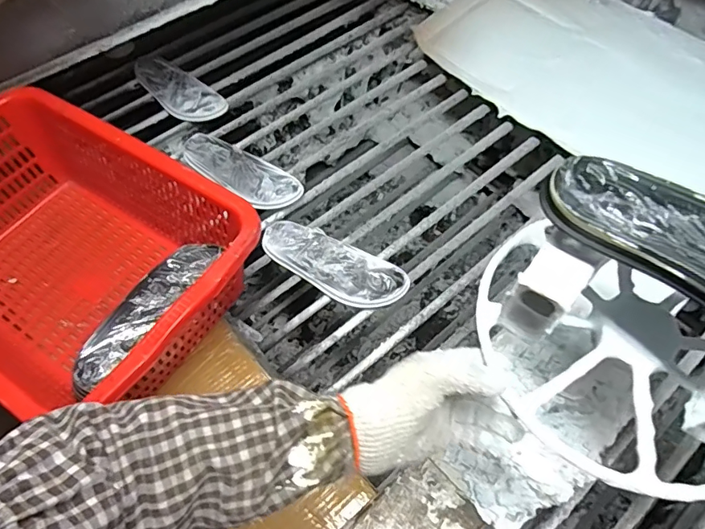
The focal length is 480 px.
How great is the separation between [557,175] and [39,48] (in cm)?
85.8

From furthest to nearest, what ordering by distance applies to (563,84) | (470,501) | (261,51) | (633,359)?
(261,51)
(563,84)
(470,501)
(633,359)

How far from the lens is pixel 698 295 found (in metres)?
0.36

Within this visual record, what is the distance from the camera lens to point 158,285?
2.147 feet

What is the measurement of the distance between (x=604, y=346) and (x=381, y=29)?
3.549ft

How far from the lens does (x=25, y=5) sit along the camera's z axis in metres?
0.75

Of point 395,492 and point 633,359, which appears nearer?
point 633,359

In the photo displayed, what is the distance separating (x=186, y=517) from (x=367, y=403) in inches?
6.49

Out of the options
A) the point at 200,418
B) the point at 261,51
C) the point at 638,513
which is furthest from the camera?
the point at 261,51

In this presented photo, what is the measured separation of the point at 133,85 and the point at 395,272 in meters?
0.78

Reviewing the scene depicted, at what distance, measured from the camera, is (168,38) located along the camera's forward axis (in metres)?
1.23

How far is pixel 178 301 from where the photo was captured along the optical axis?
0.55m

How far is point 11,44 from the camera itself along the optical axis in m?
0.77

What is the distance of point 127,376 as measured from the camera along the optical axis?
0.50 m

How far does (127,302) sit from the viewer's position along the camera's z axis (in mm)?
626

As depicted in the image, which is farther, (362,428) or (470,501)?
(470,501)

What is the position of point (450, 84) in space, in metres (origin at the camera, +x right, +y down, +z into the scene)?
(0.226, -0.423, 1.201)

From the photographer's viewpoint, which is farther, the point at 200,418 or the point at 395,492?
the point at 395,492

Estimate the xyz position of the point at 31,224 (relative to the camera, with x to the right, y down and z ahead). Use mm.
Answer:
(-569, -68, 815)

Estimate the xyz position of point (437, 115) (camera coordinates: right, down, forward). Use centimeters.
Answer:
(18.5, -32.9, 112.7)

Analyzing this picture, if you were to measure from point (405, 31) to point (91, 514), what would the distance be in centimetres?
129.2

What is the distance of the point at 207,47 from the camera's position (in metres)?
1.21

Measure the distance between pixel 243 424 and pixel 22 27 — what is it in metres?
0.78
